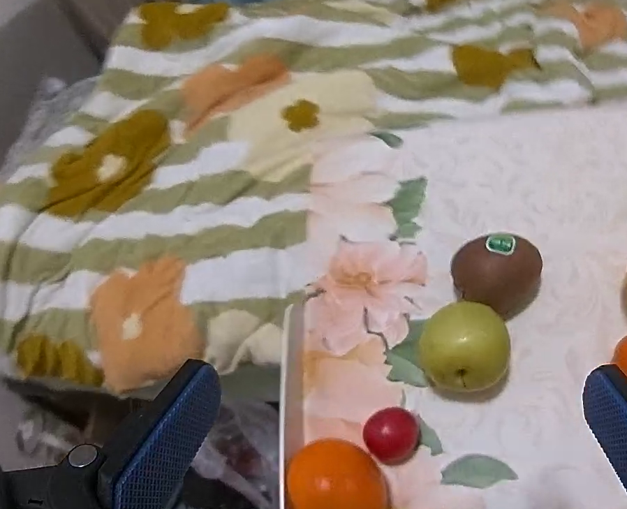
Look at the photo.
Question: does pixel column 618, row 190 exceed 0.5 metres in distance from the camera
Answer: No.

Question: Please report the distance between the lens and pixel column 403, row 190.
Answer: 36.2 centimetres.

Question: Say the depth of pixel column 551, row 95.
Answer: 57.0 centimetres.

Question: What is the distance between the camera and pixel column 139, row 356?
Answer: 61.0 centimetres.

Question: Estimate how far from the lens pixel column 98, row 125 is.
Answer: 89.9 centimetres.

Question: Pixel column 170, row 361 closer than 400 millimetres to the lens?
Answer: No.

